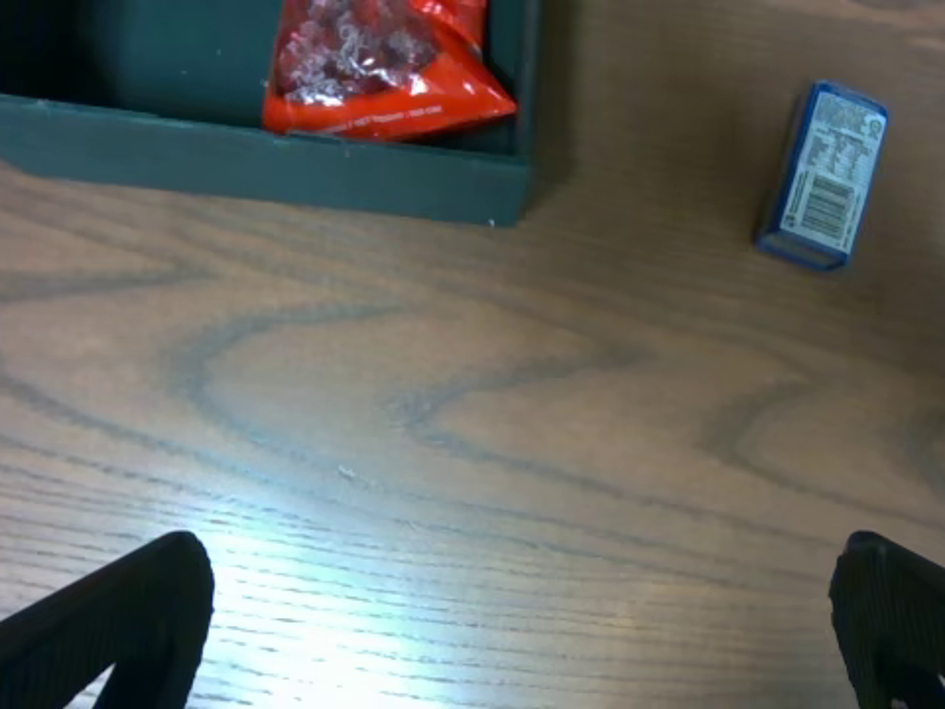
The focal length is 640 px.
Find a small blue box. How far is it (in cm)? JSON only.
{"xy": [808, 235], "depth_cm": 27.9}
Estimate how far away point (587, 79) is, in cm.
29.9
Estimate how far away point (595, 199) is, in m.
0.294
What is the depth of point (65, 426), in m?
0.261
